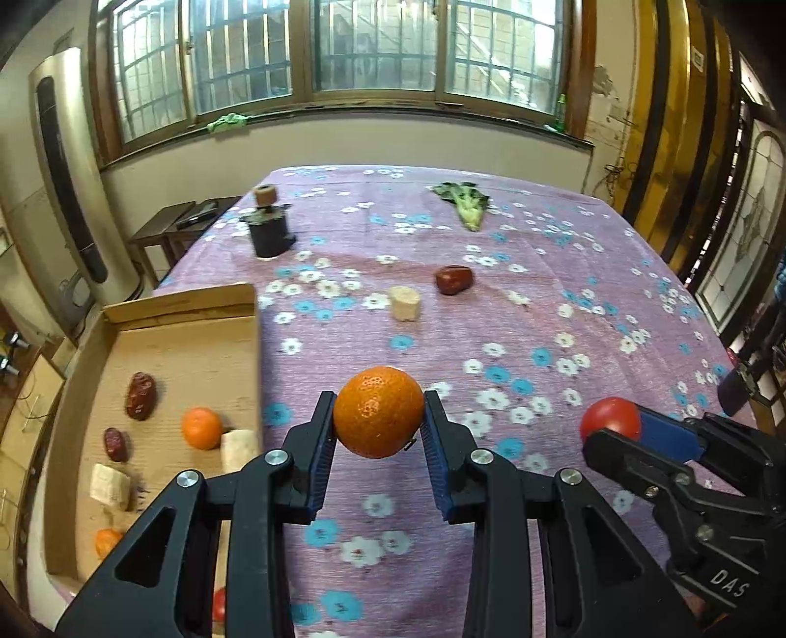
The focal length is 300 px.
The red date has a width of 3.2 cm.
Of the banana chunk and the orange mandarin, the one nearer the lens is the orange mandarin.
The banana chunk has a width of 3.1 cm.
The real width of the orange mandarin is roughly 3.1 cm.
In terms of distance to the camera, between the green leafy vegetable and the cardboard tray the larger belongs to the green leafy vegetable.
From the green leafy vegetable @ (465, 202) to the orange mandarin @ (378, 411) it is 46.7 cm.
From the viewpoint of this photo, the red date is 31.8 cm away.
